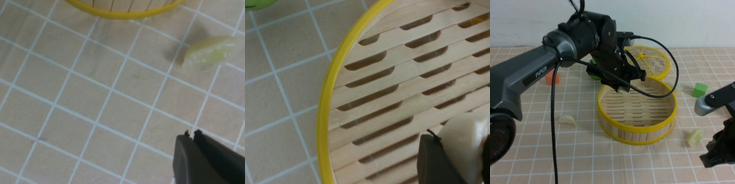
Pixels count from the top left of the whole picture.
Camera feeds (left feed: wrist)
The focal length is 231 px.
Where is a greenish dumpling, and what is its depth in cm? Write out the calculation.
Position in the image: (209, 54)
Endpoints: (207, 38), (218, 64)
Apparent span = √((218 − 207)² + (64 − 38)²) = 28 px
Actual span ≈ 3.1 cm
Depth = focal length × actual span ÷ apparent span = 231 × 3.1 ÷ 28 = 25.6 cm
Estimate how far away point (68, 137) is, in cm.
24.5
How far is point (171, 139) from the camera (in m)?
0.25
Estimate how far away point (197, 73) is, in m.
0.26
